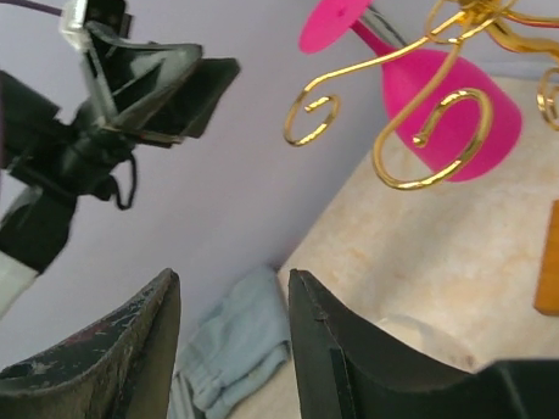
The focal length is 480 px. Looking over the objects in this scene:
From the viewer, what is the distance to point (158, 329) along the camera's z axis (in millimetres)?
105

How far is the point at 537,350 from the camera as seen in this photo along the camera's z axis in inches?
18.18

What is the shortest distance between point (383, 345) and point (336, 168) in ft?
2.742

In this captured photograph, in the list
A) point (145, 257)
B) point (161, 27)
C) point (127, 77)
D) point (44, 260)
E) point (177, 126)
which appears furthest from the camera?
point (145, 257)

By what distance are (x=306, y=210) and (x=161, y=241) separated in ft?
0.916

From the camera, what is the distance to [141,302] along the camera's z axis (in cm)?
11.0

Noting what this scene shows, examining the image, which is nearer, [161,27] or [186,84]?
[186,84]

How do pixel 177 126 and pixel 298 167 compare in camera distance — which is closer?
pixel 177 126

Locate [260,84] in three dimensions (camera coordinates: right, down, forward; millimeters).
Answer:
(-34, -212, 810)

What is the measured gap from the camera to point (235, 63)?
13.71 inches

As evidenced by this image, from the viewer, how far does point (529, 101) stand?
63.0 centimetres

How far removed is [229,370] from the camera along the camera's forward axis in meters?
0.763

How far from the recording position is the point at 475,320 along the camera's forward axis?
1.727 feet

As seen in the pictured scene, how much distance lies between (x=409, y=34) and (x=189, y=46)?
589 millimetres

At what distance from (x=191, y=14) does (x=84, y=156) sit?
42.2cm

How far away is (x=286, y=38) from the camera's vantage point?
798 millimetres

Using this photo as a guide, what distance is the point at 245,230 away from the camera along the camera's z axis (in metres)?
0.895

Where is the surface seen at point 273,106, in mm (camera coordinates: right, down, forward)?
(-12, -178, 830)

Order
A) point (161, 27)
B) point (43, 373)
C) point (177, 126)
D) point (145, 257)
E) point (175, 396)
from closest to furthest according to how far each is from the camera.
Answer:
point (43, 373)
point (177, 126)
point (161, 27)
point (145, 257)
point (175, 396)

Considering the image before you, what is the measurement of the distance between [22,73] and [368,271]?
584 mm

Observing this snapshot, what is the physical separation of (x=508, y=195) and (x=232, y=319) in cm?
48.1

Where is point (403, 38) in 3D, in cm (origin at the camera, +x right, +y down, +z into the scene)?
(21.2, -29.4, 83.3)

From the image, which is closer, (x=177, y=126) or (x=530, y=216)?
(x=177, y=126)
